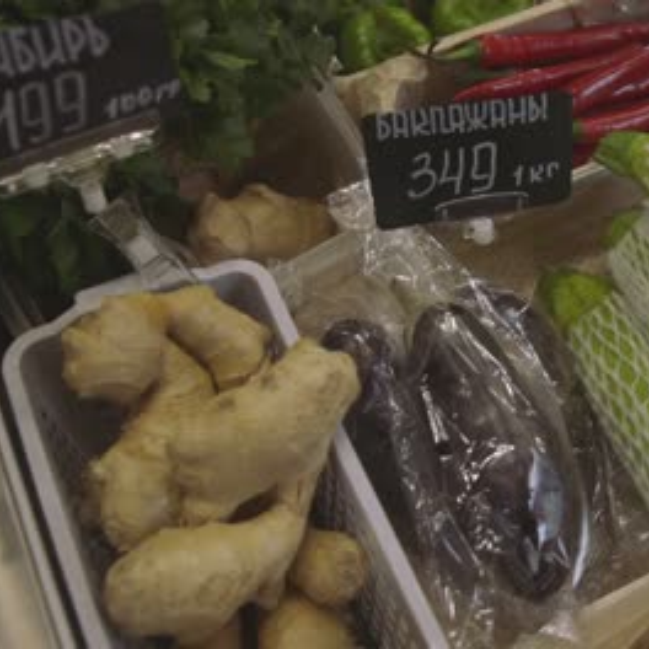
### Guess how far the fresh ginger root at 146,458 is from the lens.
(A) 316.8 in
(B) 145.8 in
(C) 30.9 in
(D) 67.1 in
C

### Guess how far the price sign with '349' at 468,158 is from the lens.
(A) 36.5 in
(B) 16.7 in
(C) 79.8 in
A

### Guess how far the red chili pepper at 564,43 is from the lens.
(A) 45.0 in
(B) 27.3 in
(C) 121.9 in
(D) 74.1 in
A

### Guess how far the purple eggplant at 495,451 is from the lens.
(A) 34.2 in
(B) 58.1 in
A

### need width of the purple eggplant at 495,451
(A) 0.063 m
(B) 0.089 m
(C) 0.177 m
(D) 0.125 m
A

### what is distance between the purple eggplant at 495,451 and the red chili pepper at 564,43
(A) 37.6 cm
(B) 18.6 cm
A

